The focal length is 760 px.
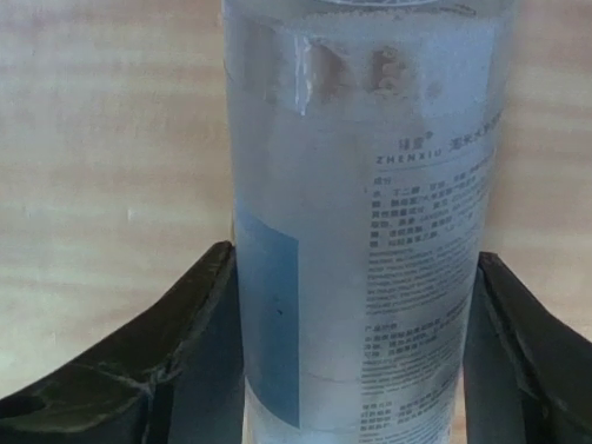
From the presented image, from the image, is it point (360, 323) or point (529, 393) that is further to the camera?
point (360, 323)

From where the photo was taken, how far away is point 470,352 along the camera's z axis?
0.132 meters

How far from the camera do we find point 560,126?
14.1 cm

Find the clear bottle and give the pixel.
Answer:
[374, 165]

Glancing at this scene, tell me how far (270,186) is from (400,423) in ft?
0.162

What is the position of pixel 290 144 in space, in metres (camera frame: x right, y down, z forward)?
(-0.001, -0.011, 0.104)

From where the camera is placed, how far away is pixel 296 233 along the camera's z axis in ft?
0.367

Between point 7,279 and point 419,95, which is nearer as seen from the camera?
point 419,95

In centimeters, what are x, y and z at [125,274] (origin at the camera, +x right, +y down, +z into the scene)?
(-3.5, 1.1, 16.3)

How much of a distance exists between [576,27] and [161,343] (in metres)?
0.089

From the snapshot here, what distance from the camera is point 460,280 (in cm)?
12.3

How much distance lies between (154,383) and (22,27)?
0.245ft

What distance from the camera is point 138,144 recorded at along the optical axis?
0.144 m

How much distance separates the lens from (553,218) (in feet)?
0.506

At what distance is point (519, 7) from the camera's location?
127mm

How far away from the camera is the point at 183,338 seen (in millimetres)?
99

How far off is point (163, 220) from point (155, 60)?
0.035m

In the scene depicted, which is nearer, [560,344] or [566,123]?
[560,344]
